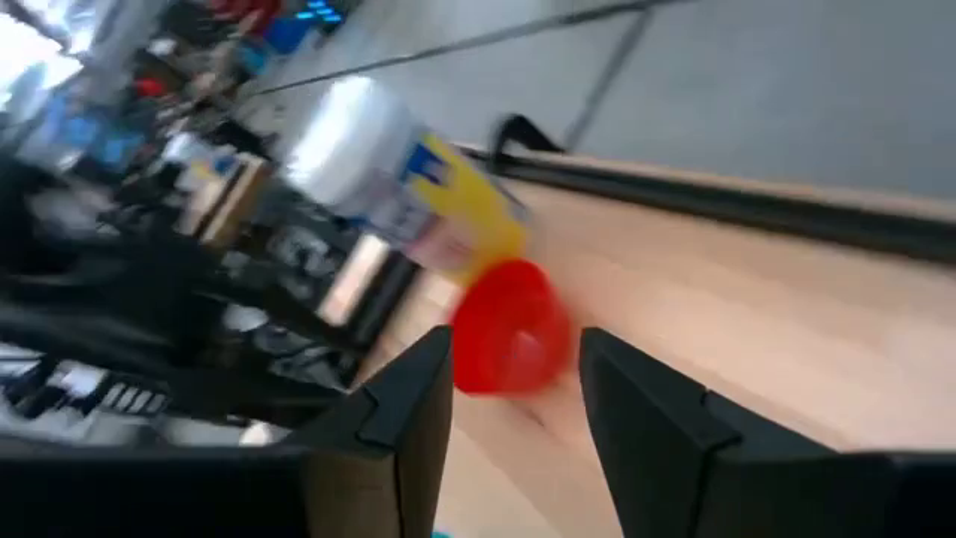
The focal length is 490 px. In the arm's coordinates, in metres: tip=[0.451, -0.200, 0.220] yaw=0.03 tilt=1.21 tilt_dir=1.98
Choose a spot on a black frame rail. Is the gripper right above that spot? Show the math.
Black frame rail: at (911, 236)
Going straight down, the gripper lands at: (819, 521)
Offset right in the image ≈ 0.097 m
Offset up in the image ≈ 0.122 m
Image right, in the arm's axes = (cos(yaw), sin(yaw)) = (cos(0.03), sin(0.03)) = (1.000, 0.030)
Image up, in the arm's axes = (-sin(yaw), cos(yaw)) = (-0.030, 1.000)
Move = offset right × image right + offset up × image up = 0.097 × (1.000, 0.030) + 0.122 × (-0.030, 1.000) = (0.093, 0.125) m
New position = tip + move = (0.451, -0.200) + (0.093, 0.125) = (0.544, -0.075) m
Distance to move = √(0.093² + 0.125²) = 0.156 m
Lined up (within 0.02 m)? 0.156 ≥ 0.02, so no
